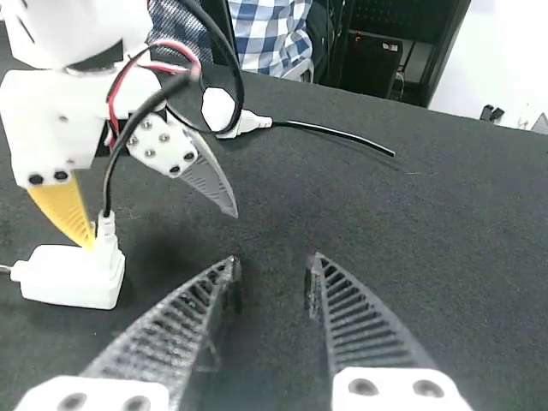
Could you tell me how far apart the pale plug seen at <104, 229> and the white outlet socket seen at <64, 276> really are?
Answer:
approx. 3.3 cm
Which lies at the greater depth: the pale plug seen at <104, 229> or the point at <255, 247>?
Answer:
the point at <255, 247>
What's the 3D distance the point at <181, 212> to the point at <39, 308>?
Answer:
approx. 10.0 cm
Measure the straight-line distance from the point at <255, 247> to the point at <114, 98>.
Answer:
approx. 12.8 cm
